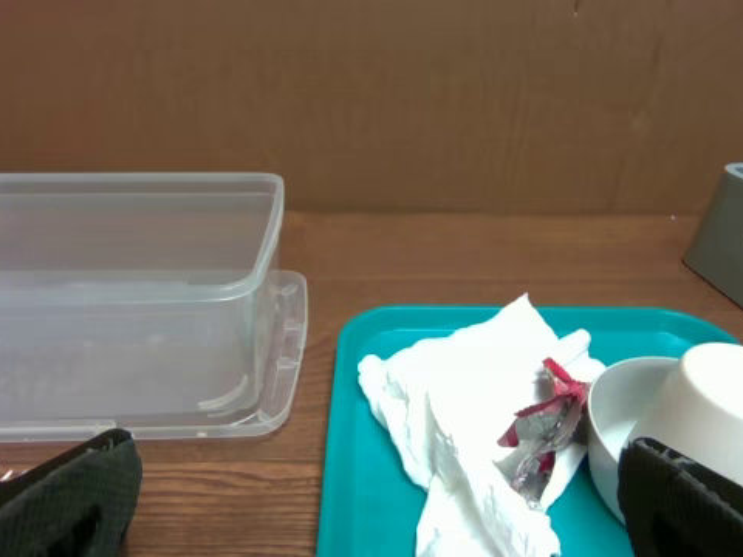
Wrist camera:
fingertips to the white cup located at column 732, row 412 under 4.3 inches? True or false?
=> false
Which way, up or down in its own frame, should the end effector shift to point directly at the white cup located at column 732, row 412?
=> To aim directly at the white cup located at column 732, row 412, the end effector must shift, in its own frame, down.
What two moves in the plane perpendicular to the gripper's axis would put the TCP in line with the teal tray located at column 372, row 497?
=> Move the gripper 0.6 centimetres to the left and 15.1 centimetres down.
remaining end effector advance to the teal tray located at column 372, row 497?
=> About 12.0 centimetres, forward only.
